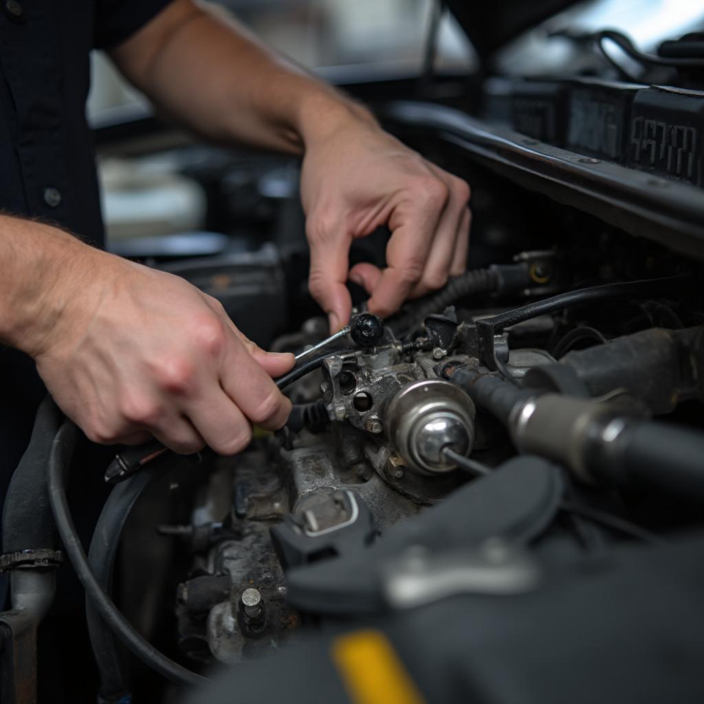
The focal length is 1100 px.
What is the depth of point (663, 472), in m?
0.583
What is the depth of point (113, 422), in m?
0.748
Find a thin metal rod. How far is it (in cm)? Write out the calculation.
Position in the image: (323, 344)
Opposite edges: (295, 359), (350, 327)
Size in pixels = sqrt((350 - 295)^2 + (359 - 327)^2) = 64 px
True size: about 4.9 cm
Depth = focal length * true size / size in pixels = 1100 * 4.9 / 64 = 84.2 cm
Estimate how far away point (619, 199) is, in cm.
69.4
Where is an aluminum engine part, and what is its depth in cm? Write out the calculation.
Position in the image: (431, 423)
Opposite edges: (426, 471), (435, 379)
Size in pixels = sqrt((435 - 426)^2 + (471 - 379)^2) = 92 px
True size: about 6.0 cm
Depth = focal length * true size / size in pixels = 1100 * 6.0 / 92 = 71.7 cm
